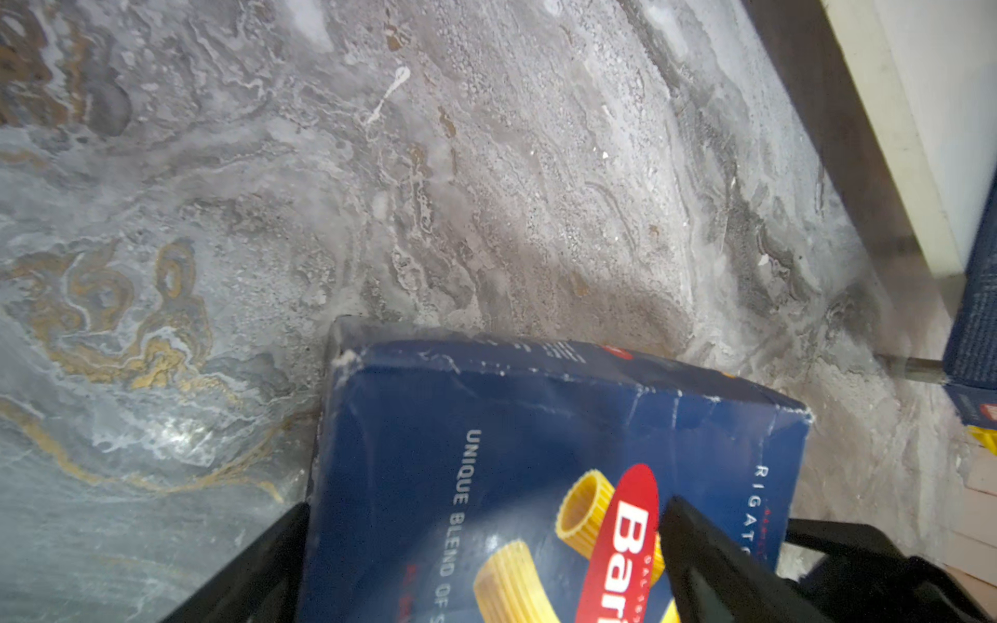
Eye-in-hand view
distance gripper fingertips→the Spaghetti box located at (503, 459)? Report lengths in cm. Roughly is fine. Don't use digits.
two centimetres
